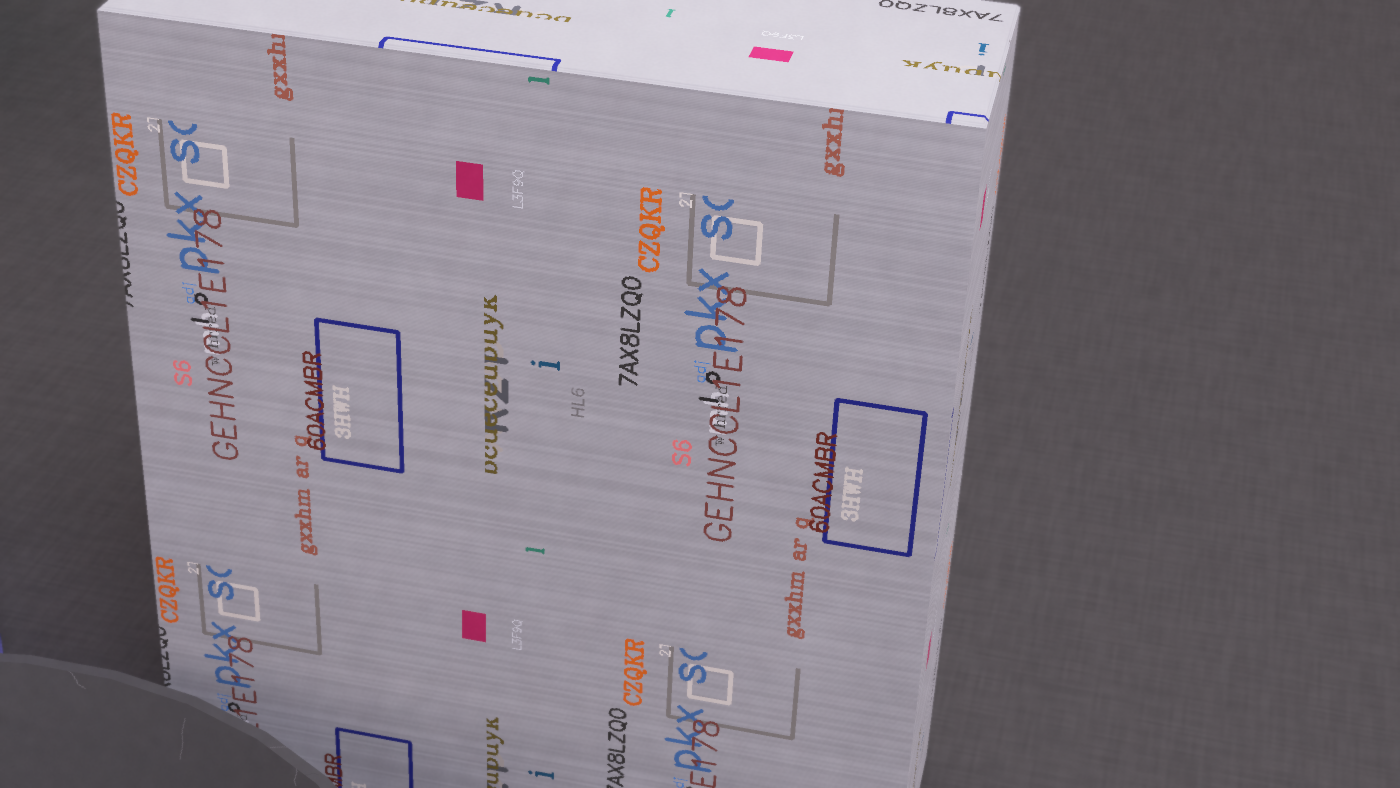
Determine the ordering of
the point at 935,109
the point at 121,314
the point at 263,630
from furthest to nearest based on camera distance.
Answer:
the point at 121,314, the point at 263,630, the point at 935,109

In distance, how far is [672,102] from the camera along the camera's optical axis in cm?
42.6

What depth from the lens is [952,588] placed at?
63.2 cm

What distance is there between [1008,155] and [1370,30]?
0.23 m

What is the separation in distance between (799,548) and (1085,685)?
15.7 centimetres

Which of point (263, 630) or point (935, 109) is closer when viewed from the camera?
point (935, 109)

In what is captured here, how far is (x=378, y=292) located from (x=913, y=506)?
0.383 feet

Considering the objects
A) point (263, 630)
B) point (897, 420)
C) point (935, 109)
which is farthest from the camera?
point (263, 630)

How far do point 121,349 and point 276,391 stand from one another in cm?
25.9

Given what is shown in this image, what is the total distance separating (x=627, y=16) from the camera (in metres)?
0.45

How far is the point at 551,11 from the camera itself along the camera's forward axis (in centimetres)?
45.1

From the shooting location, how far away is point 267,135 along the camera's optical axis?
449 millimetres

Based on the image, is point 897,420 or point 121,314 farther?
point 121,314

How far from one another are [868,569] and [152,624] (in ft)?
0.74

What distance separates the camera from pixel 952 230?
16.79 inches

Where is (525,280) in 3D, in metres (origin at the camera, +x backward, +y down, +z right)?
(-0.453, -0.023, -0.035)

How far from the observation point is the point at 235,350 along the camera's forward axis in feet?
1.57

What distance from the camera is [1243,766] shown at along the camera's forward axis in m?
0.57

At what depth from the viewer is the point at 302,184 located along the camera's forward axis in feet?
1.49

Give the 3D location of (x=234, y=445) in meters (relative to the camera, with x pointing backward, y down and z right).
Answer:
(-0.490, 0.011, -0.100)

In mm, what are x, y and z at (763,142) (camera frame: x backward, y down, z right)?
(-426, -47, 12)

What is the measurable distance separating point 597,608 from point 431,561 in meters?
0.04

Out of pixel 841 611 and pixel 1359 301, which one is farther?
pixel 1359 301
